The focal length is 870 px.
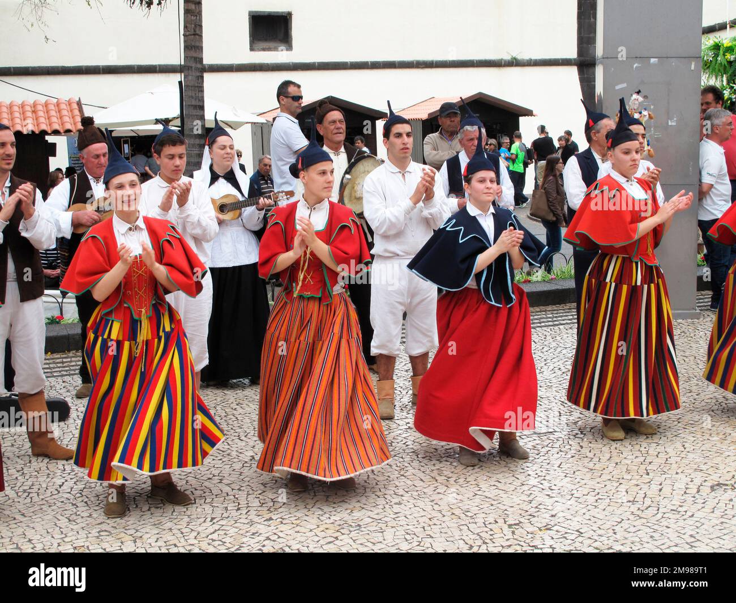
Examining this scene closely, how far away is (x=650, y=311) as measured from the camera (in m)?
5.67

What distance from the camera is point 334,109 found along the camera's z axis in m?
7.31

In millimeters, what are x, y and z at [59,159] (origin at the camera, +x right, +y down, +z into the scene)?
(-8511, -3908, 24078)

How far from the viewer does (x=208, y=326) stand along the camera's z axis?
266 inches

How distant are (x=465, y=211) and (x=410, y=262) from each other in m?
0.47

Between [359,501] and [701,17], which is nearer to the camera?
[359,501]

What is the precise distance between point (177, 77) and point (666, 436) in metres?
21.3

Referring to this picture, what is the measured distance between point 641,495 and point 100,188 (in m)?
4.39

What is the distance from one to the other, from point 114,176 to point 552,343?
196 inches

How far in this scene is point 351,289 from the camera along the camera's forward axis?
7.70m

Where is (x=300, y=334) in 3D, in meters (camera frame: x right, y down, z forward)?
(-0.39, 0.19, 5.02)

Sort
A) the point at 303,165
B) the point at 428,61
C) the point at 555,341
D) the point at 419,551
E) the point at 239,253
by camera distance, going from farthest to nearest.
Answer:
the point at 428,61 > the point at 555,341 > the point at 239,253 > the point at 303,165 > the point at 419,551

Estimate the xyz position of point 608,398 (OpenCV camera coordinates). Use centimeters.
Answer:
(155, 62, 565)

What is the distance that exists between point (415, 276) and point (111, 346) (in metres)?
2.48

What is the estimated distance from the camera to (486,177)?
17.3ft

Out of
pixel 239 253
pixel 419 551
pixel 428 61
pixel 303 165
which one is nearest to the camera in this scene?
pixel 419 551

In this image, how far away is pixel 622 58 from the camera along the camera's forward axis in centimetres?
893

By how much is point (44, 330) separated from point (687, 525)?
4.01m

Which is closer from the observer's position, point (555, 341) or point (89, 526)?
point (89, 526)

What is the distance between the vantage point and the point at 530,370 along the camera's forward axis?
524 cm

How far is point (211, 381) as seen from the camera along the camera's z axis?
7457mm

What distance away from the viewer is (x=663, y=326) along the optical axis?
572cm

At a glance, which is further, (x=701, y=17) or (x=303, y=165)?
(x=701, y=17)
